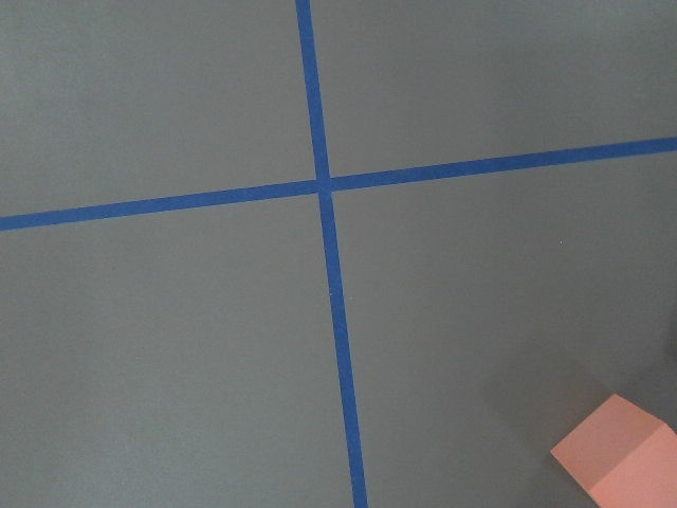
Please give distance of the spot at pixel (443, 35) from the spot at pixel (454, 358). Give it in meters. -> Looks like 0.233 meters.
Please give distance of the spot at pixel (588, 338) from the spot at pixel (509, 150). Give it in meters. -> Looks like 0.147 meters.
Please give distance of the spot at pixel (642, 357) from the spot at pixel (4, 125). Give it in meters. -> Looks like 0.499 meters.
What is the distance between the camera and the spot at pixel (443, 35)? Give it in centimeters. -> I'd say 35.2 centimeters.
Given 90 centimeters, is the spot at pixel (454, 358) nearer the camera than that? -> Yes
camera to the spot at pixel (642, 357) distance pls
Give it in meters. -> It's roughly 0.353 meters from the lens.
